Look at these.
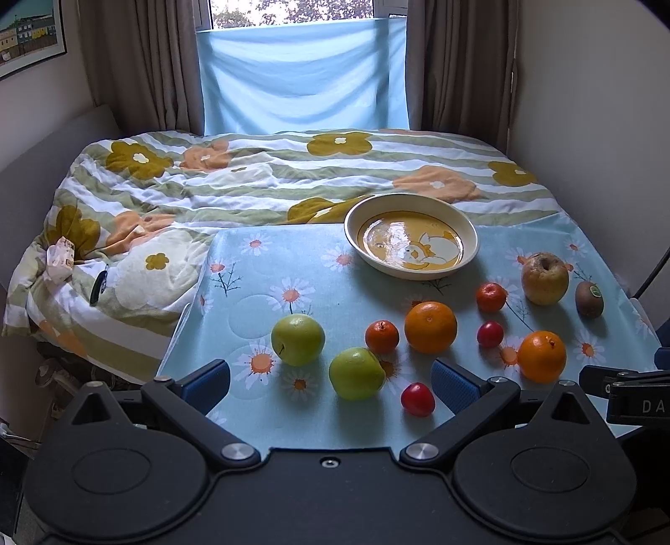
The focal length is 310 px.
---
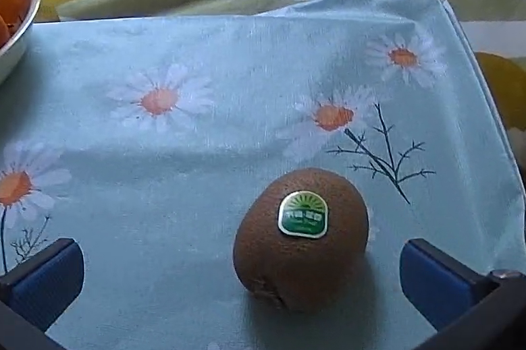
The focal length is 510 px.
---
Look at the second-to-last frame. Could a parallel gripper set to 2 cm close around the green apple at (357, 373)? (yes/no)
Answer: No
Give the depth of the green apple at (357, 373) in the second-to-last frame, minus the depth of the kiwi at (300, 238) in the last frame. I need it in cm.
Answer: 9.9
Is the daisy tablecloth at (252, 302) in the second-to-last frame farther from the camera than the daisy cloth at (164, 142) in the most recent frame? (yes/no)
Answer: Yes
